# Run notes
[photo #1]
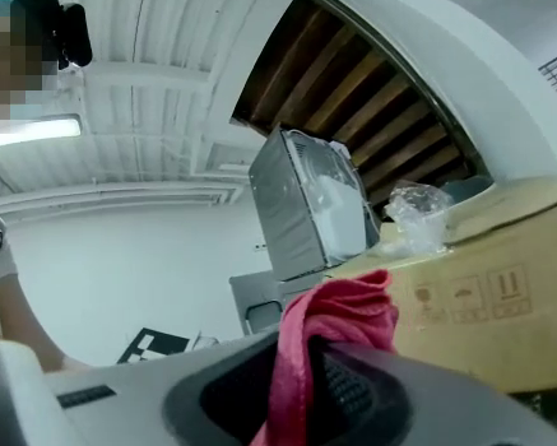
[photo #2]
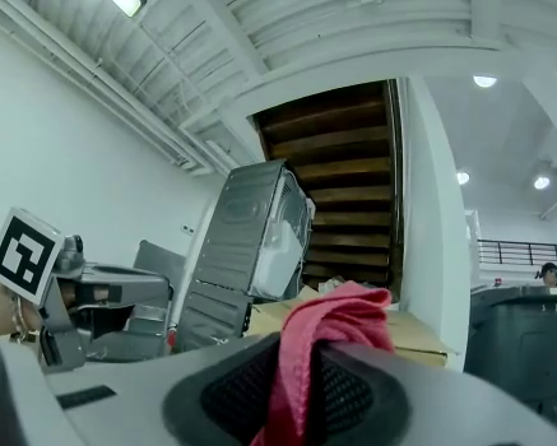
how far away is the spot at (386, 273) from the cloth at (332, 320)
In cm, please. 247 cm
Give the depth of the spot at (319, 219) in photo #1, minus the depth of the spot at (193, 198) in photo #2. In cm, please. -186 cm
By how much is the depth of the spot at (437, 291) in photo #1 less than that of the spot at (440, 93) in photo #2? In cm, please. 109 cm
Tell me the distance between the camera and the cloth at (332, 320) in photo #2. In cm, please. 10 cm
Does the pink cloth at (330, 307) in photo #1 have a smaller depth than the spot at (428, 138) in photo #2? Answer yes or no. Yes
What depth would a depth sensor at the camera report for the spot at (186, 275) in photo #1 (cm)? 217 cm
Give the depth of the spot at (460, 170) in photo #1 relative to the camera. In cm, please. 146 cm
